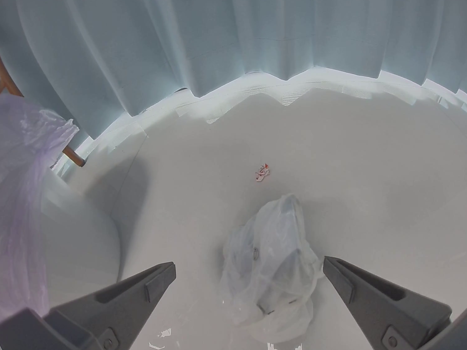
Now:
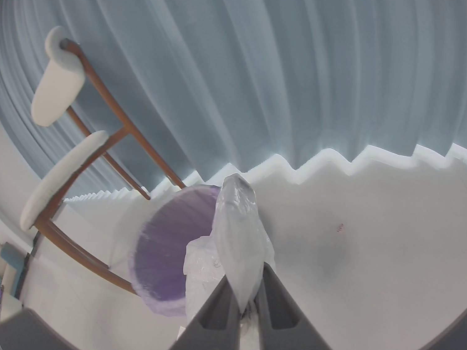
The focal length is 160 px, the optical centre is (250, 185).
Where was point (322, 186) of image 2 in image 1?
[240, 117]
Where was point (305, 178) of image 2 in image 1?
[219, 114]
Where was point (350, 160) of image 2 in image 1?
[284, 80]
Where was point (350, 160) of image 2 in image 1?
[285, 79]
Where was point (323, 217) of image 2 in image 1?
[233, 158]
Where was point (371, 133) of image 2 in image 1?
[314, 47]
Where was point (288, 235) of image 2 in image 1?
[170, 196]
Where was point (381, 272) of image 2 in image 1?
[356, 259]
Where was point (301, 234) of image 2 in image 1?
[191, 192]
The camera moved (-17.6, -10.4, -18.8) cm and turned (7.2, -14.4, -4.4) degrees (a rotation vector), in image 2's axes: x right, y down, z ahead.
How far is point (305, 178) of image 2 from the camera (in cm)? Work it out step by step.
Same point in image 1: (219, 114)
Lens distortion: too large to triangulate
Depth ≈ 57.0 cm
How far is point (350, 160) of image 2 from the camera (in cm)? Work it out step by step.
Same point in image 1: (285, 79)
Lens distortion: too large to triangulate
Depth ≈ 51.4 cm
